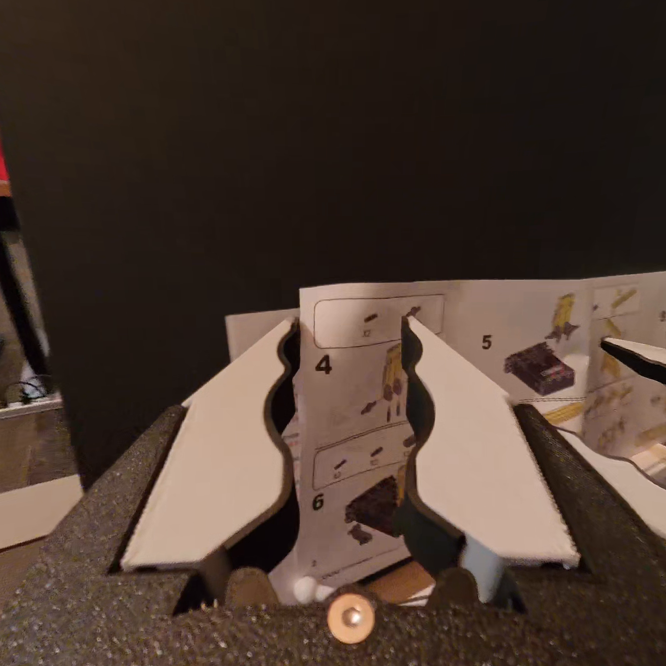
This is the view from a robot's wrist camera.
Guess how far the surface at (x=44, y=491) is from the lens. Give it in meters. No need to be exact. Digits only.
Answer:
0.37
Can you estimate how far the surface at (x=425, y=6) is from the surface at (x=291, y=273)? Give it in meters. No need to be exact. Digits only.
Answer:
0.11
Tell me the distance from the viewpoint to the surface at (x=126, y=557). Give it in meters. No need to be exact. Digits only.
Answer:
0.06
The surface at (x=349, y=463) or the surface at (x=182, y=433): which one is nearer the camera?
Answer:
surface at (x=182, y=433)
Looking at this photo, what's the depth of the surface at (x=425, y=6)? Give it in meters. No need to be exact. Digits only.
Answer:
0.16
how far is the surface at (x=349, y=463) from the surface at (x=126, y=557) in real life
Give it in meters. No need to be exact. Digits only.
Answer:
0.11
Estimate the distance between the camera and the surface at (x=54, y=237). Give it in meters. No need to be exact. Digits only.
Answer:
0.12
